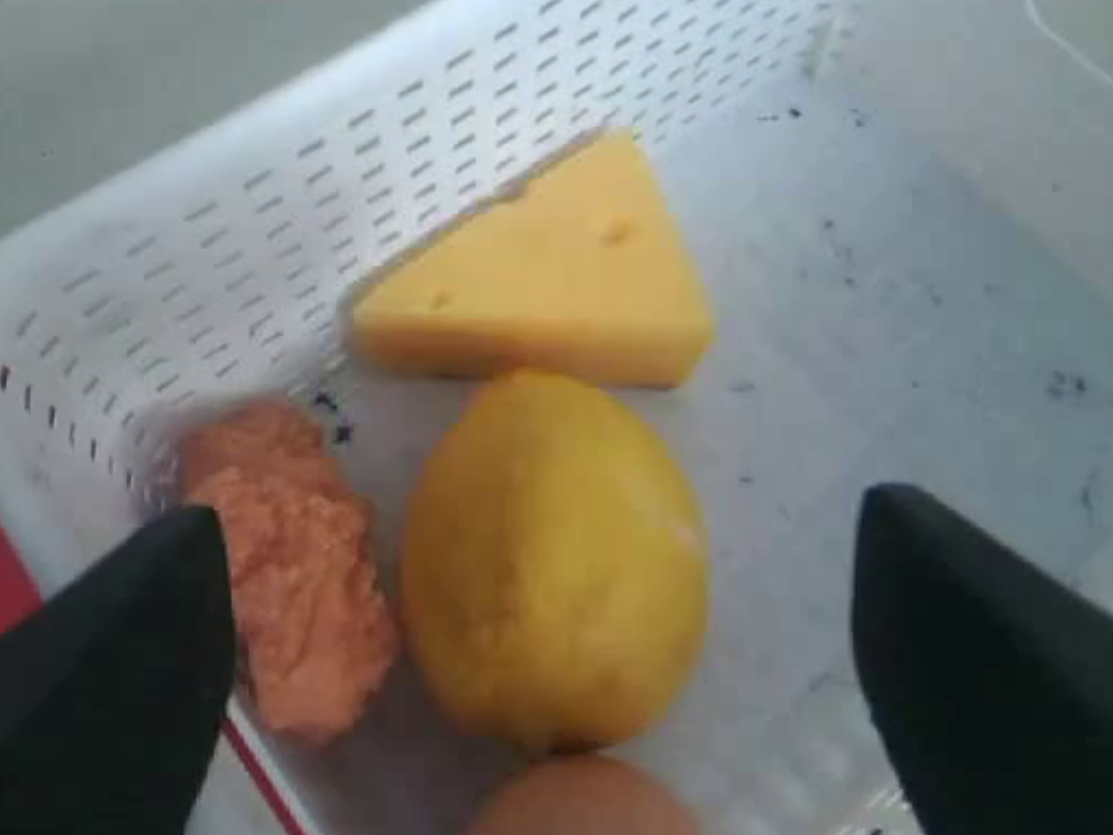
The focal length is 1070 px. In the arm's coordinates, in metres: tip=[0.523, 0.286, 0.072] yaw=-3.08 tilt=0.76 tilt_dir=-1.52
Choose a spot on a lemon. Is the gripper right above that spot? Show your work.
Lemon: pixel (555, 546)
Going straight down, the gripper lands at: (522, 619)
Offset right in the image ≈ 0.005 m
Offset up in the image ≈ 0.012 m
Image right, in the arm's axes = (cos(yaw), sin(yaw)) = (cos(-3.08), sin(-3.08)) = (-0.998, -0.062)
Image up, in the arm's axes = (-sin(yaw), cos(yaw)) = (0.062, -0.998)
Move = offset right × image right + offset up × image up = 0.005 × (-0.998, -0.062) + 0.012 × (0.062, -0.998) = (-0.004, -0.012) m
Goal = tip + move = (0.523, 0.286) + (-0.004, -0.012) = (0.519, 0.274) m
Distance to move = √((-0.004)² + (-0.012)²) = 0.013 m
Lined up (within 0.02 m)? 0.013 < 0.02, so yes
